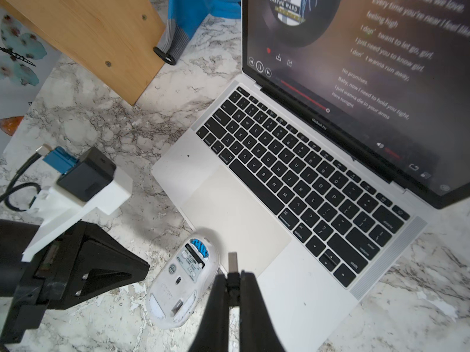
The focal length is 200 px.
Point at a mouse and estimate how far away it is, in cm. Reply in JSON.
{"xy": [182, 280], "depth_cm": 22.9}
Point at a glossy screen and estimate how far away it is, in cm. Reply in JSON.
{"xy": [404, 107], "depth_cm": 17.5}
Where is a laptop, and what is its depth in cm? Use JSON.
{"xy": [236, 209], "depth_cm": 26.7}
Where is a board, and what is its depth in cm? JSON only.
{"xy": [93, 36], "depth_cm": 29.9}
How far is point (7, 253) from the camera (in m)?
0.151
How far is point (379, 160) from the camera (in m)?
0.224
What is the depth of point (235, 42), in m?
0.360
